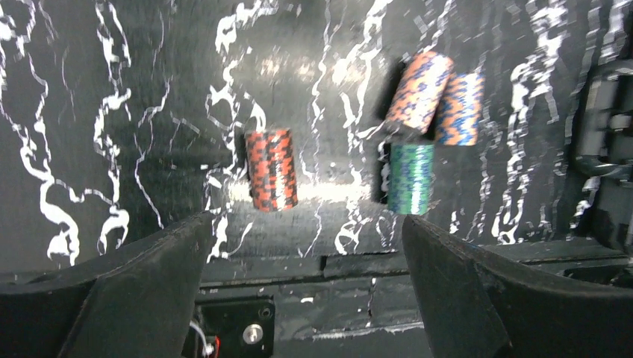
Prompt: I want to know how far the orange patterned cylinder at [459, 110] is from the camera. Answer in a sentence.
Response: Along the camera's viewing axis, the orange patterned cylinder at [459, 110] is 0.306 metres out.

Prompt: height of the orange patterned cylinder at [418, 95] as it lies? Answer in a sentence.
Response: As it sits, the orange patterned cylinder at [418, 95] is 0.040 metres tall.

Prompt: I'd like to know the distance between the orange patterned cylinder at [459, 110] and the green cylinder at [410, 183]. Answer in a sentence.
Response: distance from the orange patterned cylinder at [459, 110] to the green cylinder at [410, 183] is roughly 0.085 metres

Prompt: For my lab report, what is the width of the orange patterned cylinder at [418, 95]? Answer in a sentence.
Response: Width-wise, the orange patterned cylinder at [418, 95] comes in at 0.039 metres.

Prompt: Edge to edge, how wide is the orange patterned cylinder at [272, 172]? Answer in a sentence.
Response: The span of the orange patterned cylinder at [272, 172] from edge to edge is 0.038 metres.

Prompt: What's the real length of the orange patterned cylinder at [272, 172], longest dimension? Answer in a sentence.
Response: The estimated length of the orange patterned cylinder at [272, 172] is 0.066 metres.

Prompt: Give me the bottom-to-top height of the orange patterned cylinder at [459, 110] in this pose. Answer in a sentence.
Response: As it sits, the orange patterned cylinder at [459, 110] is 0.040 metres tall.

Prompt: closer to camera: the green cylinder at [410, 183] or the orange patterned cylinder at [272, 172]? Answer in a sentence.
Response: Of the green cylinder at [410, 183] and the orange patterned cylinder at [272, 172], nearest the camera position is the orange patterned cylinder.

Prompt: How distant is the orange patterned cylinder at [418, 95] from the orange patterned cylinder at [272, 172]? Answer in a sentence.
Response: The actual distance between the orange patterned cylinder at [272, 172] and the orange patterned cylinder at [418, 95] is close to 0.148 metres.

